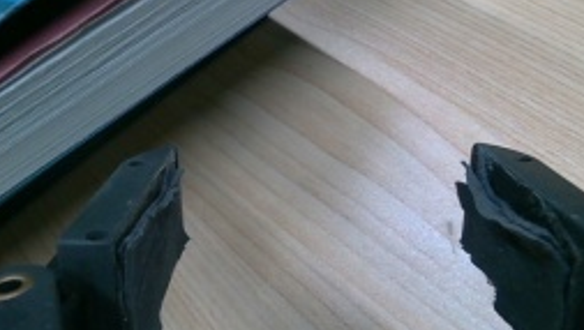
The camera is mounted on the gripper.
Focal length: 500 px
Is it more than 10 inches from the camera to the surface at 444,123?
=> No.
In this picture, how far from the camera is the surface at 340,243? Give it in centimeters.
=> Around 14.6 centimeters.
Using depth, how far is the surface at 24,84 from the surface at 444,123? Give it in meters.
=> I get 0.125 meters.
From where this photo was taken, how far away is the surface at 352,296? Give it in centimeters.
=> 13.7 centimeters or so.
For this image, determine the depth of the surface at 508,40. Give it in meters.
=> The depth is 0.183 meters.
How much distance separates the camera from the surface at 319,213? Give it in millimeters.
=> It's about 151 millimeters away.
